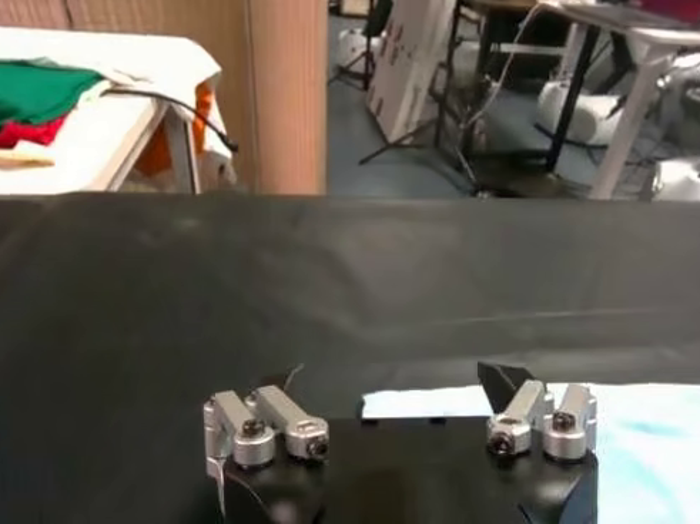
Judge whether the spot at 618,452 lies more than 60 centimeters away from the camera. no
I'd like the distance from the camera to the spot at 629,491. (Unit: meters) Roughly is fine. 0.23 meters
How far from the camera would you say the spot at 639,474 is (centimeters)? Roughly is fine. 23 centimeters
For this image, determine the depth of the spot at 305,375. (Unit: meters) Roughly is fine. 0.29 meters
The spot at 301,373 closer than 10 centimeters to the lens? no
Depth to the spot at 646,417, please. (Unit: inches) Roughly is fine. 10 inches
